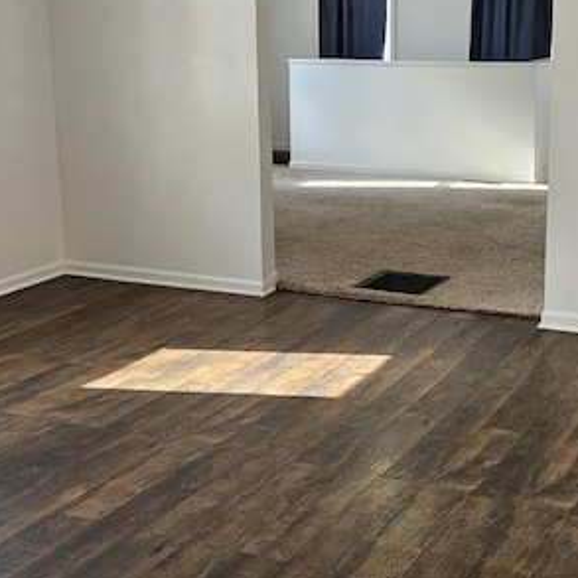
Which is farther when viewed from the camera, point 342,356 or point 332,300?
point 332,300

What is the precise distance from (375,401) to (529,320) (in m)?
1.29

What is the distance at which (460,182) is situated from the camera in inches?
356

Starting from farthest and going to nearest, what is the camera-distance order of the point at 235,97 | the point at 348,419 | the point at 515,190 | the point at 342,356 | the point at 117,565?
the point at 515,190 > the point at 235,97 > the point at 342,356 > the point at 348,419 > the point at 117,565

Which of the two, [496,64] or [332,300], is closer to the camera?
[332,300]

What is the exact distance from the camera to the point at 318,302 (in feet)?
18.1

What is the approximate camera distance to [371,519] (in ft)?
10.4

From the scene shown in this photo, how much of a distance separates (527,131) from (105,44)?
431 cm

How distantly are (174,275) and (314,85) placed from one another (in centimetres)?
440

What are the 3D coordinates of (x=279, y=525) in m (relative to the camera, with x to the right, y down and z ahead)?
(-0.02, 0.68, 3.15)

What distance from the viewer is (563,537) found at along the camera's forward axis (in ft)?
9.90

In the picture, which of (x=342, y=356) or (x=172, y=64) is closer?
(x=342, y=356)

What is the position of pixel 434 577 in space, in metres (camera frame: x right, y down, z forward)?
(0.39, 0.76, 2.84)

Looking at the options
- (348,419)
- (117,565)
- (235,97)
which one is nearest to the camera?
(117,565)

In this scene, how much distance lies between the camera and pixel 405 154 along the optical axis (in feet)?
31.2

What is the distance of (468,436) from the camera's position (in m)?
3.75

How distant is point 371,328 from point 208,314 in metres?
0.84

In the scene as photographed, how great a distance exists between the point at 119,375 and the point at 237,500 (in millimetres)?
1317

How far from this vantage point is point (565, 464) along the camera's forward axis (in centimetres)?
349

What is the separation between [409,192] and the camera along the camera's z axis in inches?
337

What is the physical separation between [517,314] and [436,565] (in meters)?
2.42

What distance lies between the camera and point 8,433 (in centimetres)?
394

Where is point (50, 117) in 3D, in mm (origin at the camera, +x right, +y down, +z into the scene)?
(-1296, -943, 6018)
